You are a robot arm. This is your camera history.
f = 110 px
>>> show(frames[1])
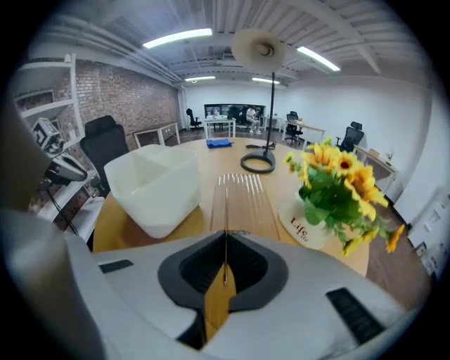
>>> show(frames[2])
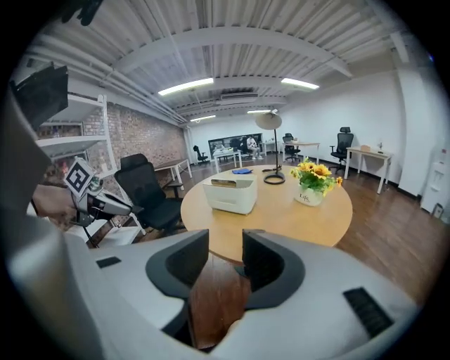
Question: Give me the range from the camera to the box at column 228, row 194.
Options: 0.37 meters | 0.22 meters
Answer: 0.37 meters

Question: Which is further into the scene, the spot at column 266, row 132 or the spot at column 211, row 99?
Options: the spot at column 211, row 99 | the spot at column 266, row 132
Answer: the spot at column 266, row 132

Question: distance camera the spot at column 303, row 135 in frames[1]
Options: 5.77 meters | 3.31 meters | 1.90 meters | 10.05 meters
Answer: 3.31 meters

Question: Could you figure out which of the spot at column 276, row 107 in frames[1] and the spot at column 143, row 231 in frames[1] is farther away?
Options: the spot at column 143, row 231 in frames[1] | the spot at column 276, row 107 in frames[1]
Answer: the spot at column 276, row 107 in frames[1]

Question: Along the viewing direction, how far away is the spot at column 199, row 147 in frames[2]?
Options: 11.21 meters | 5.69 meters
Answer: 5.69 meters

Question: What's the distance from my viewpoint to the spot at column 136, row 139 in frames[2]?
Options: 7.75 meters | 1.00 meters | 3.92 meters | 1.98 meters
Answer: 1.98 meters

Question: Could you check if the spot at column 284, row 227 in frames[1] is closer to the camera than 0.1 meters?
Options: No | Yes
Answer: No

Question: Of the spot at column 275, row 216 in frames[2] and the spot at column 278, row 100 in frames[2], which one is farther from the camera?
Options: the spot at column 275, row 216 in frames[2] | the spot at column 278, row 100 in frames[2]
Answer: the spot at column 278, row 100 in frames[2]

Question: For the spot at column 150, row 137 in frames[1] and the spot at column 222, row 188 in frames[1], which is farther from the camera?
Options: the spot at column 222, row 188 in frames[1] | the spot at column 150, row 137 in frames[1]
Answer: the spot at column 150, row 137 in frames[1]

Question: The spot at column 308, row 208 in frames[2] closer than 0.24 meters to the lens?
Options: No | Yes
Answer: No

